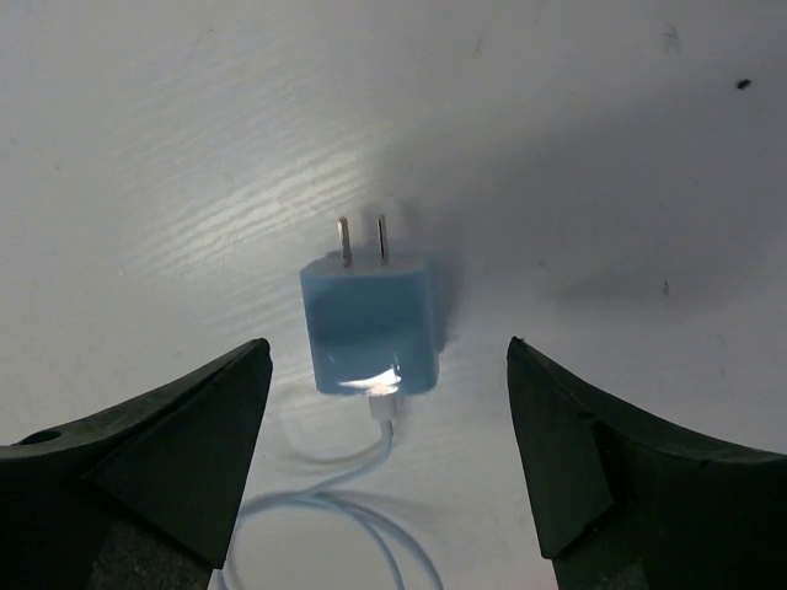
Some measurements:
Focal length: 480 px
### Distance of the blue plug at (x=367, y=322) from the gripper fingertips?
0.011 metres

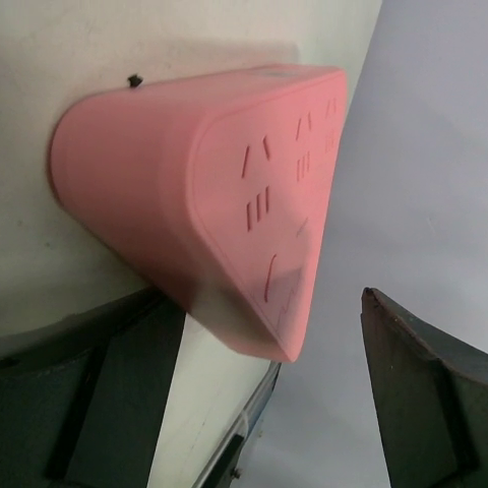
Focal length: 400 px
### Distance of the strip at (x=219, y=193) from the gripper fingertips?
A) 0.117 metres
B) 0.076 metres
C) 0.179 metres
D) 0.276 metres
B

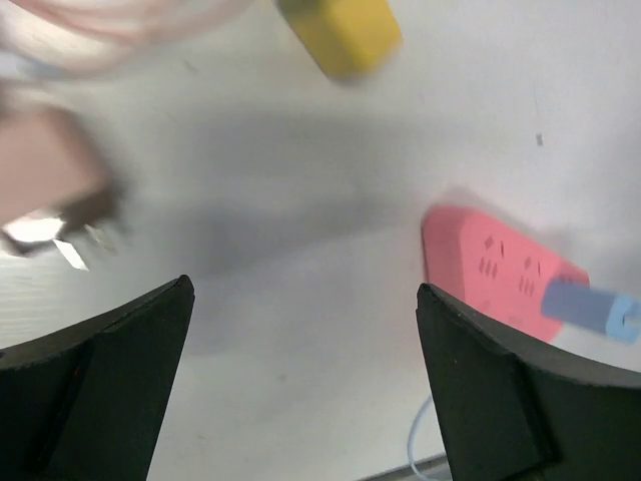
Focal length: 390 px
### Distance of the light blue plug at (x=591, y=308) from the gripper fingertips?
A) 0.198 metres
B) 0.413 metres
A

